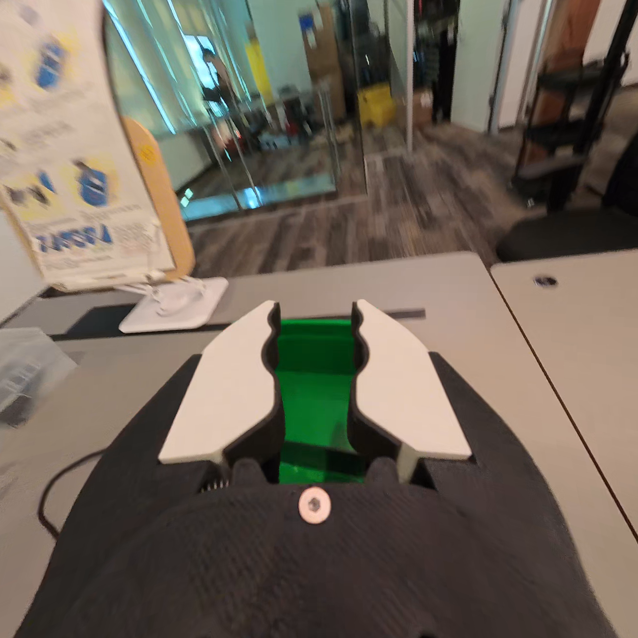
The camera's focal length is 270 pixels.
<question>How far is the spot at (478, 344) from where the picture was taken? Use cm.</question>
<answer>Depth: 38.7 centimeters.</answer>
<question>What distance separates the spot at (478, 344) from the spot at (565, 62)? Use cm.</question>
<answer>Around 249.2 centimeters, point to point.</answer>
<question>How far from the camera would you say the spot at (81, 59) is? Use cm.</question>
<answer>Around 35.8 centimeters.</answer>
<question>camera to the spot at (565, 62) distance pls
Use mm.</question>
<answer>The camera is 1691 millimeters from the spot at (565, 62).</answer>
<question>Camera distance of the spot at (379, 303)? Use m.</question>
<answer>Around 0.493 meters.</answer>
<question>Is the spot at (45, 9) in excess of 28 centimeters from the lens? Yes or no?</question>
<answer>Yes</answer>
